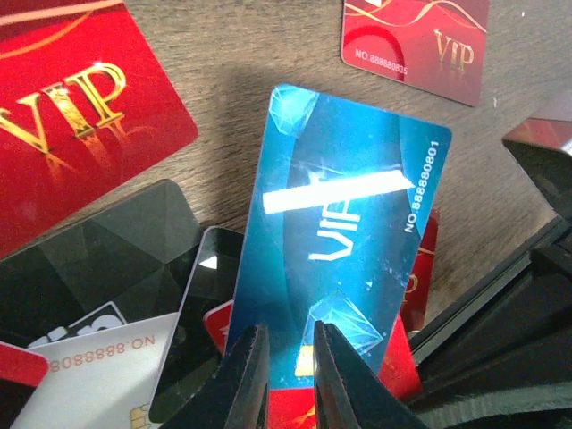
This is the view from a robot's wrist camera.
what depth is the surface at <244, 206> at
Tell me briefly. The depth of the surface at <244, 206> is 101 millimeters.
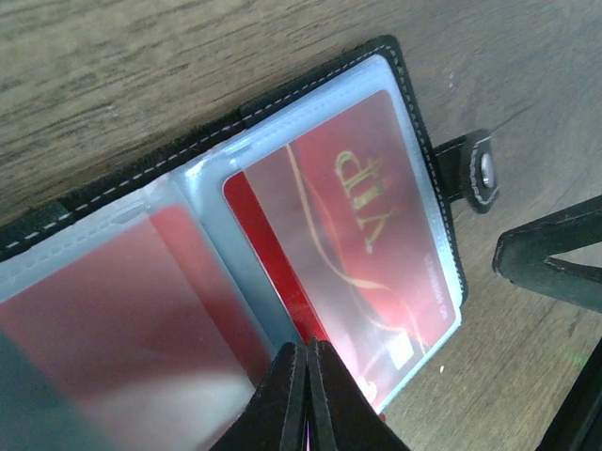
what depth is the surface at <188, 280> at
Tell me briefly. The depth of the surface at <188, 280> is 77 millimeters.
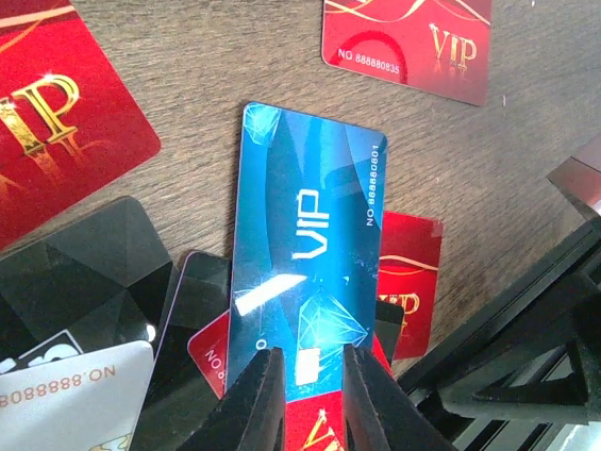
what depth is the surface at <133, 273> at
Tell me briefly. The depth of the surface at <133, 273> is 100 millimeters.
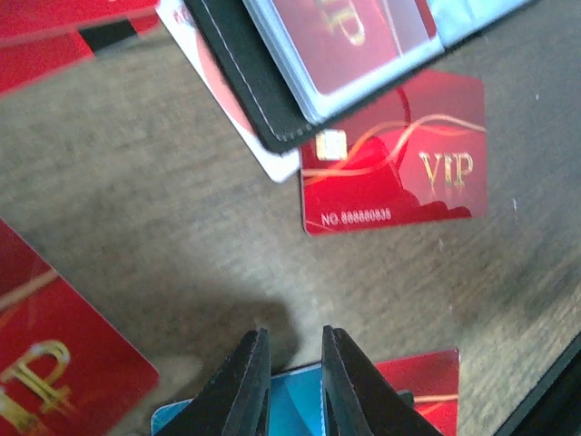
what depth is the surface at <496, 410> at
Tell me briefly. The depth of the surface at <496, 410> is 150 millimeters.
